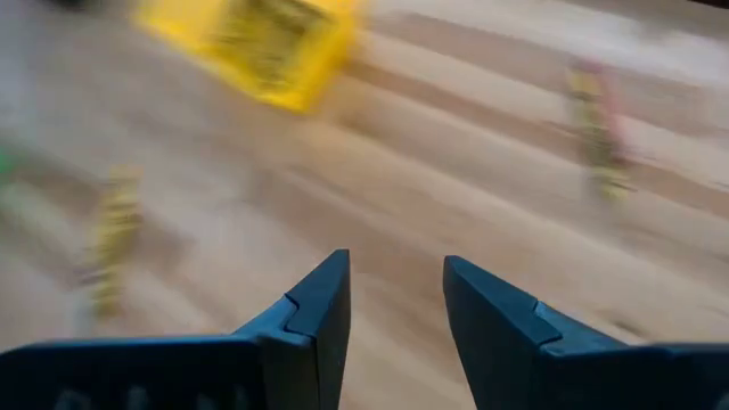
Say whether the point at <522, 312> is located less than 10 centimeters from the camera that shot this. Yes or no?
Yes
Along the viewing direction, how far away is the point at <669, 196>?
Roughly 24.0 centimeters
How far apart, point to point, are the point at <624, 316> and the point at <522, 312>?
Roughly 21.3 centimeters
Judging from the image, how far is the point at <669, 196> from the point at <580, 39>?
Roughly 12.8 centimeters
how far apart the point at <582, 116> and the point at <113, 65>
Roughly 42.5 centimeters
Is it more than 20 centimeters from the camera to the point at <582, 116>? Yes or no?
Yes
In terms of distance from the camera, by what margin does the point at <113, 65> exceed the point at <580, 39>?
Roughly 9.0 centimeters
